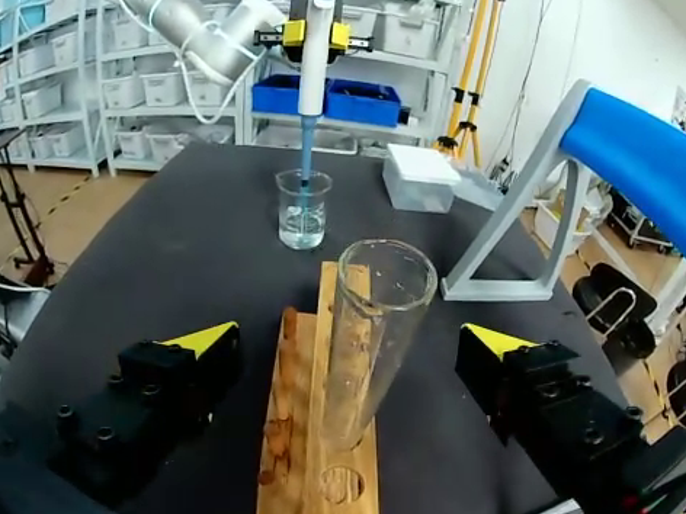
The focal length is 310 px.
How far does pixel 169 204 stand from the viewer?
419mm

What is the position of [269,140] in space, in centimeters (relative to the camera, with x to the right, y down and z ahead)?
(-49.0, -75.9, 187.2)

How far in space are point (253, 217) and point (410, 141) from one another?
1976 millimetres

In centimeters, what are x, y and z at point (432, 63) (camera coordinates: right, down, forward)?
(48.5, -103.9, 136.7)

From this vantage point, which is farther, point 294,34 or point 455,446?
point 294,34

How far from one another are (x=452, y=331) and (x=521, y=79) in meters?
2.45

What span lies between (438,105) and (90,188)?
8.807 ft

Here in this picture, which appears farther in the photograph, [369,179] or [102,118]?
[102,118]

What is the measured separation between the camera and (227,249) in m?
0.36

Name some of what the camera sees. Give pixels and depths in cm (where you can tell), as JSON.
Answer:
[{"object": "wooden rack", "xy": [289, 463], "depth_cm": 17.9}, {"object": "test tube", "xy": [368, 339]}]

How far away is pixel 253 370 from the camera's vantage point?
0.819ft

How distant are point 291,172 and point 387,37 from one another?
141.3 cm

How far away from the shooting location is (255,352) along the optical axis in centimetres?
26.4

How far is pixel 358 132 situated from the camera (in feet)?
6.62

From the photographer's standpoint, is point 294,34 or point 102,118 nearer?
point 294,34

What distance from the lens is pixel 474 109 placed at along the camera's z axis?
1.63 meters

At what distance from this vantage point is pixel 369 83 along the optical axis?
6.266 feet

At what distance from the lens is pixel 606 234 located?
211.1 cm
